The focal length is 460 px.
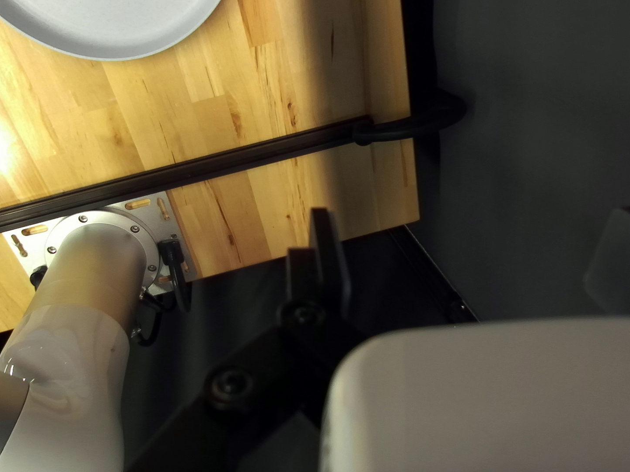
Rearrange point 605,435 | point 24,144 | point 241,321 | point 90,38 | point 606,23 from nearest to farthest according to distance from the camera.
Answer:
point 605,435, point 606,23, point 90,38, point 24,144, point 241,321

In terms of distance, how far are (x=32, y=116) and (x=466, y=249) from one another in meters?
0.565

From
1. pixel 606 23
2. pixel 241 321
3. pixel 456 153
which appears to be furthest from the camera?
pixel 241 321

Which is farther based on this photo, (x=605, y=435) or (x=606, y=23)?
(x=606, y=23)

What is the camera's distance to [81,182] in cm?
48.1

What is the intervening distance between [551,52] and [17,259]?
57.9 cm

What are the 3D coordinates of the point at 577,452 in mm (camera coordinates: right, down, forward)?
(33, 28, 62)

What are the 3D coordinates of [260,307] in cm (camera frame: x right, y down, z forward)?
(-9.5, 12.4, 79.7)

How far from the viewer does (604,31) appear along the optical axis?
0.356m

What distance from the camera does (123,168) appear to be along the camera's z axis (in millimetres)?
483

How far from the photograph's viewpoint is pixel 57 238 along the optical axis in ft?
1.633

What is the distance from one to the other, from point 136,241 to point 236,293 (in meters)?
0.355

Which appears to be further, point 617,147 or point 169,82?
point 169,82

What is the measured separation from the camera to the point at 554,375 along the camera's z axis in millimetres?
73

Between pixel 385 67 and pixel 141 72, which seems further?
pixel 385 67

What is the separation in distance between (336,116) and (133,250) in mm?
259

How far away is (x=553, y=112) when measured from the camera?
16.91 inches

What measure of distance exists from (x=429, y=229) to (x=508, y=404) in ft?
2.405

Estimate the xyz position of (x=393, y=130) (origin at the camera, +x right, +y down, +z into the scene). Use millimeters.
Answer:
(79, -107, 477)

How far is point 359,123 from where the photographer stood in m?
0.504

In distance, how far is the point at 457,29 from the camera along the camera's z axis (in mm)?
532

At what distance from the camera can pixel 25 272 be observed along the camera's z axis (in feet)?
1.694
